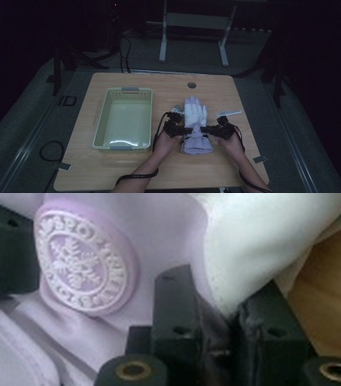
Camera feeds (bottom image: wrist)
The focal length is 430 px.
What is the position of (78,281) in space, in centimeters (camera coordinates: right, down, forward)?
(-2.0, -0.2, 9.5)

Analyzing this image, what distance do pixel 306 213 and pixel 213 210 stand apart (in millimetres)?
18

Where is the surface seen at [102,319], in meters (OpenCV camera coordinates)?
(-0.016, 0.007, 0.101)

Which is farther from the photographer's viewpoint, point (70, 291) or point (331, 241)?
point (331, 241)

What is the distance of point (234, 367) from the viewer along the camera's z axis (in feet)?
0.295

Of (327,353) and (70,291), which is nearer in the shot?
(70,291)

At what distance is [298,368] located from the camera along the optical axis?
0.077 m

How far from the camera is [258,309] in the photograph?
3.36 inches

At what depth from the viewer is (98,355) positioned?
0.315 feet

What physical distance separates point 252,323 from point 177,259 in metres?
0.023

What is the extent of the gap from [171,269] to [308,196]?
32 millimetres

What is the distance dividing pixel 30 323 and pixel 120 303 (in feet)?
0.093

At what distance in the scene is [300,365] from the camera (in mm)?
76

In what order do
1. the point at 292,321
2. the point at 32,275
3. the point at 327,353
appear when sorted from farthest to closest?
the point at 327,353, the point at 32,275, the point at 292,321

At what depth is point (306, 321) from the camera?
0.137 m

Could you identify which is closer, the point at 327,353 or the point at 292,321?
the point at 292,321

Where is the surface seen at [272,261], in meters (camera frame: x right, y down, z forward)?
(0.020, -0.006, 0.086)

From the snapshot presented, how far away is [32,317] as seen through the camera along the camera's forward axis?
0.365 ft

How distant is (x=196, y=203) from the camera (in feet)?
0.286

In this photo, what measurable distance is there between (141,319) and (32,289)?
31mm

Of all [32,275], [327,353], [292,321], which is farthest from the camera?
[327,353]

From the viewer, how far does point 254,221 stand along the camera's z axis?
83 millimetres
